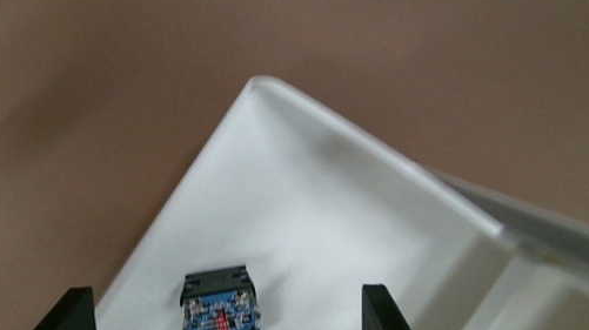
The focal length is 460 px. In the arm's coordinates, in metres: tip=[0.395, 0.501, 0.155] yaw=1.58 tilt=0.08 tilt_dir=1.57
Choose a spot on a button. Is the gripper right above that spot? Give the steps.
Button: pixel (222, 320)
Spot straight below the gripper: (223, 223)
Gap right in the picture ≈ -0.002 m
Gap up in the picture ≈ -0.044 m
Picture right, in the arm's axes = (cos(yaw), sin(yaw)) = (cos(1.58), sin(1.58)) = (-0.009, 1.000)
Picture up, in the arm's axes = (-sin(yaw), cos(yaw)) = (-1.000, -0.009)
Move = gap right × picture right + gap up × picture up = -0.002 × (-0.009, 1.000) + (-0.044) × (-1.000, -0.009) = (0.044, -0.002) m
New position = tip + move = (0.395, 0.501) + (0.044, -0.002) = (0.439, 0.499) m
Length of the move = √(0.044² + (-0.002)²) = 0.044 m
Lined up (within 0.02 m)? 0.044 ≥ 0.02, so no
